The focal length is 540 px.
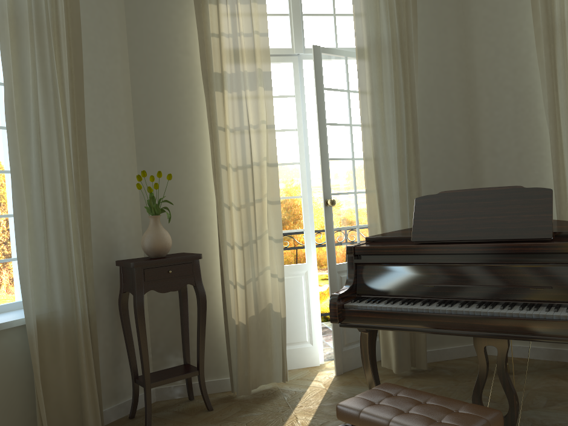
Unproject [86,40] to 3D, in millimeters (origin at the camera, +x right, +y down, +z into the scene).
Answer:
(-1374, -1199, 3743)

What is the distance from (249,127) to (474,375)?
2.57 meters

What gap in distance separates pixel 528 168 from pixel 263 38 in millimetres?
2380

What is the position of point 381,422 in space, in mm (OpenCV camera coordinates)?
(385, 825, 2109)

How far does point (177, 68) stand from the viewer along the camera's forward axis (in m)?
4.12

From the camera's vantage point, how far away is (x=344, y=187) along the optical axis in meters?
4.51

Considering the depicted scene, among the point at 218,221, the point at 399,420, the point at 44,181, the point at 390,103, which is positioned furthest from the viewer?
the point at 390,103

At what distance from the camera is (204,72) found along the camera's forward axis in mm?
3979

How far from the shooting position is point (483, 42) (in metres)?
4.53

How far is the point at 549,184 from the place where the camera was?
431 cm

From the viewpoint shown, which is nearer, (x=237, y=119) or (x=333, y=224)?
(x=237, y=119)

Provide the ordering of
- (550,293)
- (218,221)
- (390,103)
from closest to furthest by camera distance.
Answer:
1. (550,293)
2. (218,221)
3. (390,103)

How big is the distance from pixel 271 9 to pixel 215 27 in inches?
31.5

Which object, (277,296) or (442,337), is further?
(442,337)

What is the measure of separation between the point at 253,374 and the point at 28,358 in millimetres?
1604

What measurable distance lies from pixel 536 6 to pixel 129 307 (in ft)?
12.6

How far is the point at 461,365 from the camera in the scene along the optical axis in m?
4.40

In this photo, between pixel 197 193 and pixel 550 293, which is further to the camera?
pixel 197 193

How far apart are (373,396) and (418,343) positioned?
210 cm

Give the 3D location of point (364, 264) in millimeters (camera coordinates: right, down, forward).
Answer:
(469, 299, 3111)

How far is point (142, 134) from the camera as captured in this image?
4.07 metres

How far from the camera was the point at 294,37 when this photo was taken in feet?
15.1

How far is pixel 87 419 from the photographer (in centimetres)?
334
